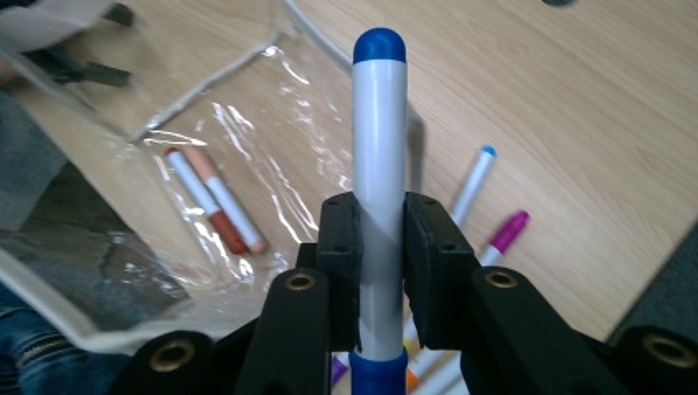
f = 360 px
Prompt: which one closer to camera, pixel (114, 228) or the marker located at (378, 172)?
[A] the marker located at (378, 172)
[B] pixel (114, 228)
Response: [A]

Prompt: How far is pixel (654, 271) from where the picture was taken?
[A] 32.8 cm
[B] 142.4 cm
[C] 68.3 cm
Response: [A]

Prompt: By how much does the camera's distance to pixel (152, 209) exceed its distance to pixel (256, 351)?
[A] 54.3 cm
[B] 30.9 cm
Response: [B]

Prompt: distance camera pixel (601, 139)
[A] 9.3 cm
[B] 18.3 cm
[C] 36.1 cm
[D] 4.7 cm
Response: [C]

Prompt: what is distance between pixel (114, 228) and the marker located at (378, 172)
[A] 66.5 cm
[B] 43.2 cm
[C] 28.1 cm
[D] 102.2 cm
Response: [B]

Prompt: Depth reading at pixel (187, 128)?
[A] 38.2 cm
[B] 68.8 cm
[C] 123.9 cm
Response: [A]

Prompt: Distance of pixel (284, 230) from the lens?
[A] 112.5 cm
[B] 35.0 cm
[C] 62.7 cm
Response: [B]

